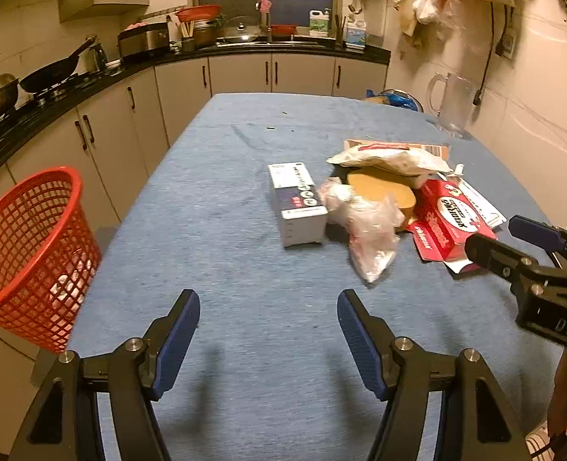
[request] From the camera, how far is pixel x=387, y=66, in centimeters? No need to be exact. Answer in JSON.
[reply] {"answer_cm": 119}
[request] Say the depth of pixel x=452, y=290. (in centimeters) No need to be exact. Answer in JSON.
[reply] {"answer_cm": 18}
[request] Which has more distance from the camera: pixel x=362, y=427 or pixel x=445, y=143? Answer in JSON.
[reply] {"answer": "pixel x=445, y=143"}
[request] depth of pixel x=400, y=250
(in centimeters) No need to be exact. Answer in JSON.
[reply] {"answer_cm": 22}
[request] Which one is more distant from the lens: pixel x=310, y=159 or pixel x=173, y=101? Answer in JSON.
[reply] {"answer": "pixel x=173, y=101"}
[request] Find the real distance, not the image one, between pixel x=310, y=159 and pixel x=400, y=250. (in centimeters) No need to be exact. Answer in JSON.
[reply] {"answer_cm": 17}
